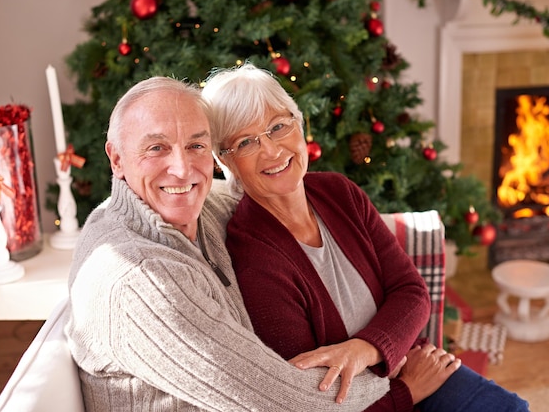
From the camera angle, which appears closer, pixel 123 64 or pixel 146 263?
pixel 146 263

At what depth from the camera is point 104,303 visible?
3.85ft

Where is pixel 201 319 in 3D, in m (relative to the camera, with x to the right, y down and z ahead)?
(-0.12, 0.19, 1.20)

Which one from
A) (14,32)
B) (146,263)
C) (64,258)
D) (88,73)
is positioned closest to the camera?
(146,263)

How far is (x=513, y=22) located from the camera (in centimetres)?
292

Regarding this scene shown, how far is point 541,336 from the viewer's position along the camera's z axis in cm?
294

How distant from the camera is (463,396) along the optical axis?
161 cm

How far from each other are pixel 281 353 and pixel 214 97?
56 centimetres

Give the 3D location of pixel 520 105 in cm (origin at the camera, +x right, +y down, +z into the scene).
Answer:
(120, -49, 341)

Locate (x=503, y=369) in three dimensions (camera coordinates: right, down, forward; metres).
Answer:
(0.89, 0.64, 2.73)

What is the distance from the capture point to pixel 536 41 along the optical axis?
3.24 metres

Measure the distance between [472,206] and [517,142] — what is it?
1016 mm

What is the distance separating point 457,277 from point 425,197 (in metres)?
1.16

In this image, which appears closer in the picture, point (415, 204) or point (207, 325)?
point (207, 325)

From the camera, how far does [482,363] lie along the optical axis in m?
2.66

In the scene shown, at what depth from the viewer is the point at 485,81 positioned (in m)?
3.26

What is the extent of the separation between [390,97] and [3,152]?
1263mm

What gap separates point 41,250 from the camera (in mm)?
2058

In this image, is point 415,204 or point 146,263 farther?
point 415,204

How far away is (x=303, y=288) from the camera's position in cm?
147

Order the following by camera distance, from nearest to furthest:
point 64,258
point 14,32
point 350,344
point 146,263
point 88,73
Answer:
1. point 146,263
2. point 350,344
3. point 64,258
4. point 88,73
5. point 14,32

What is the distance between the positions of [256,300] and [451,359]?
1.84ft

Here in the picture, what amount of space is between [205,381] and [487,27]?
2489 mm
